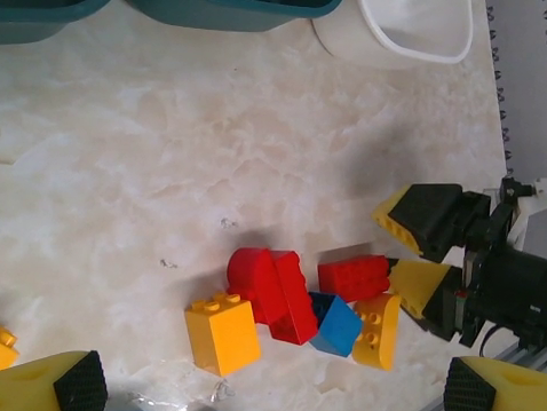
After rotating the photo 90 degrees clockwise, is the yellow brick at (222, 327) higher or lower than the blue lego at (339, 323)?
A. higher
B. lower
A
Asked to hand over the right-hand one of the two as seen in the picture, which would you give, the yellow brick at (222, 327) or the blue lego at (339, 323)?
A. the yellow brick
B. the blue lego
B
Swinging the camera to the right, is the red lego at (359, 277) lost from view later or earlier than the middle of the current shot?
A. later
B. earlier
A
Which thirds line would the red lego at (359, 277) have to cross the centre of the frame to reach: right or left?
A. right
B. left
B
